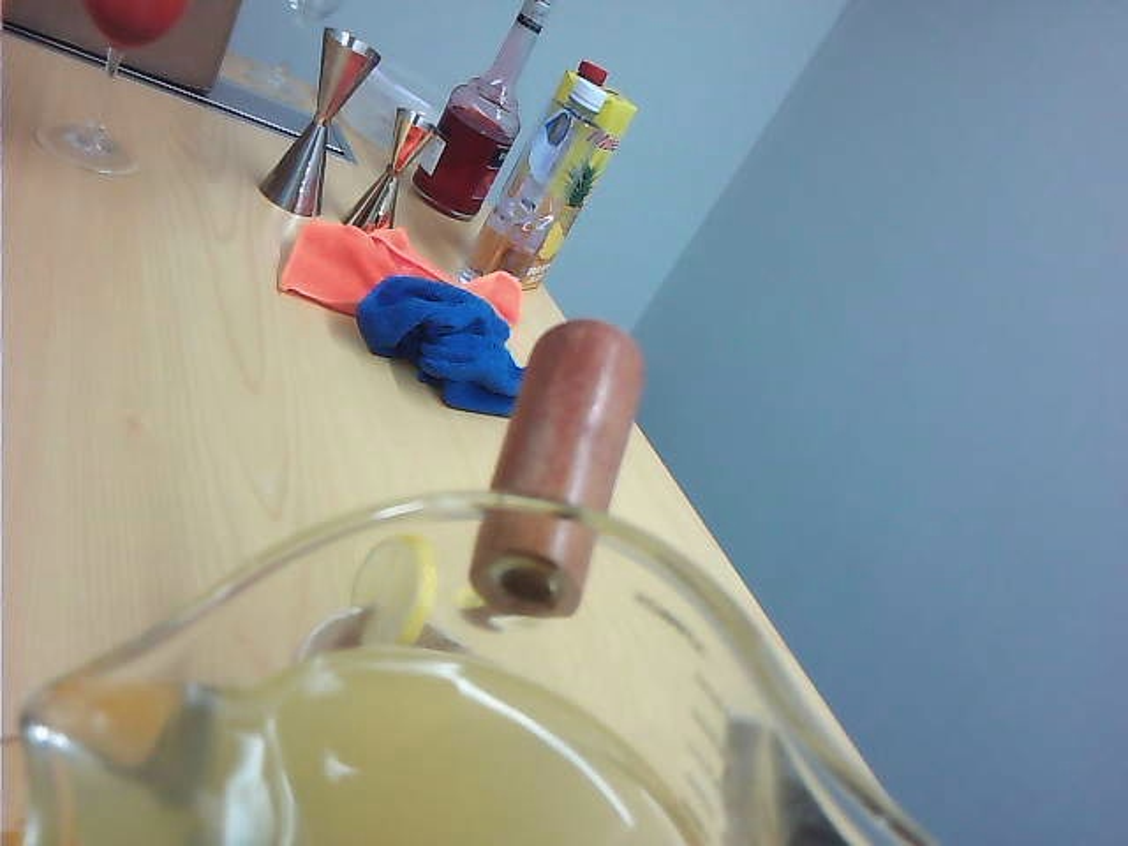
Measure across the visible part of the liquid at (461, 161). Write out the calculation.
Actual size: about 12.2 cm
Edges: (440, 208), (483, 115)
Size in pixels = sqrt((483 - 440)^2 + (208 - 115)^2) = 102 px
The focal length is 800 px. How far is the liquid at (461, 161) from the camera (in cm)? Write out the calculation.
Depth = focal length * actual size / size in pixels = 800 * 12.2 / 102 = 95.7 cm
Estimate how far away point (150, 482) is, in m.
0.429
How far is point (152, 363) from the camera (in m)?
0.504
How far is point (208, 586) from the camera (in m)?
0.396
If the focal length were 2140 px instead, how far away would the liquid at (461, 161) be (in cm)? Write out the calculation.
Depth = focal length * actual size / size in pixels = 2140 * 12.2 / 102 = 256.0 cm
